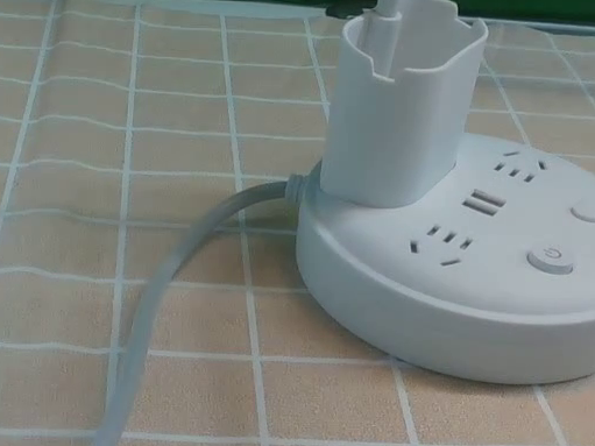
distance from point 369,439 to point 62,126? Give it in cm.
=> 22.7 centimetres.
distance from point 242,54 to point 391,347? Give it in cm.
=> 25.3 centimetres.
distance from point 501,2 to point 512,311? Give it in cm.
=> 33.5 centimetres.
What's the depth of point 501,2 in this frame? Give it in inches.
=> 25.2 inches.
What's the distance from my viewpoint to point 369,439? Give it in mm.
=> 335 millimetres.
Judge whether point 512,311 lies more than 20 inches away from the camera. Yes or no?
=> No.
